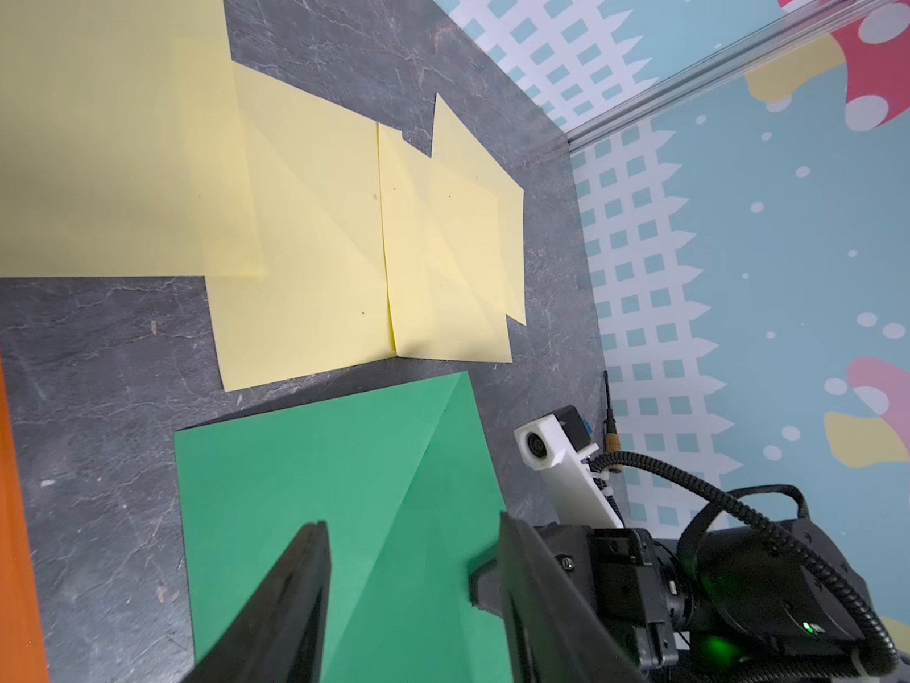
From the camera, how far is the yellow paper at [302, 321]? A rough figure will do. Tell me briefly.
The camera is 24 centimetres from the yellow paper at [302, 321].
Could you tell me the side and height adjustment to line the gripper up with the yellow sheet at [439, 209]? A rough figure will do. Tell me briefly.
Jog 3 centimetres to the right and 2 centimetres up.
i need the depth for the yellow sheet at [439, 209]
A rough figure will do. Tell me briefly.
That's 38 centimetres.
What distance along the pointing axis separates the jaws from the green paper at [375, 461]? A rough figure will do. Tell me briefly.
Roughly 12 centimetres ahead of the tips.
Align with the green paper at [375, 461]: left or right? Tell me briefly.
Left, no doubt.
Would you need to slide right to line up with the yellow paper at [302, 321]?
no
